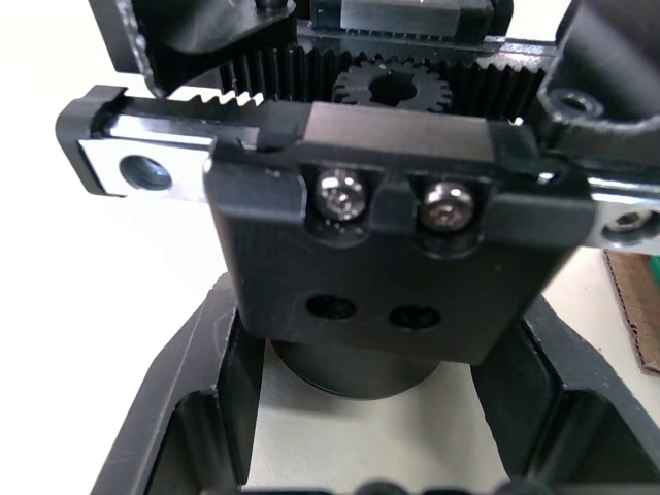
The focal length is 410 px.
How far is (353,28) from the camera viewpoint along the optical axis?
0.212 ft

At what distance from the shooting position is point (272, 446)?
0.08 m

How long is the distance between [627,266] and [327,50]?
0.358ft

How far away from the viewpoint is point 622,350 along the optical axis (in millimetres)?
101

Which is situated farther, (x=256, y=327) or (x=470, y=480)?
(x=470, y=480)

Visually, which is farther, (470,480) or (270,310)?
(470,480)

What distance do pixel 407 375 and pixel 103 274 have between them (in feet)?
0.27

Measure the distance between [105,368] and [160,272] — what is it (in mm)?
27

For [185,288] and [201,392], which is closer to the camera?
[201,392]

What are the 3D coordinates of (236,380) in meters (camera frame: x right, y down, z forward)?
(-0.014, 0.021, 0.063)

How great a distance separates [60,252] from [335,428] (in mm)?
87

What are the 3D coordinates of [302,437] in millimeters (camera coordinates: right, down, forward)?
(-5, 41, 85)

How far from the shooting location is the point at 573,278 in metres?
0.11

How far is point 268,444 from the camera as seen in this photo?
0.275ft

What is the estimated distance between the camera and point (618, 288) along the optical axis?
0.369 ft

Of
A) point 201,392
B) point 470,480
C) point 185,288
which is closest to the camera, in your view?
point 201,392

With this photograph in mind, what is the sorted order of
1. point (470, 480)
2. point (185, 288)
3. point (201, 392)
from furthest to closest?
point (185, 288)
point (470, 480)
point (201, 392)

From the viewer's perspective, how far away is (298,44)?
2.56 inches

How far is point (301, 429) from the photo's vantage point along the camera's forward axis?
8.6 cm

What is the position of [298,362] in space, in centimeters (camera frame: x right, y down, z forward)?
(-0.6, 2.6, 9.2)

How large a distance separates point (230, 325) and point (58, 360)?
5.4 centimetres

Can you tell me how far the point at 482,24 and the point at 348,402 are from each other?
0.08 meters

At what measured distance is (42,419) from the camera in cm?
8.3
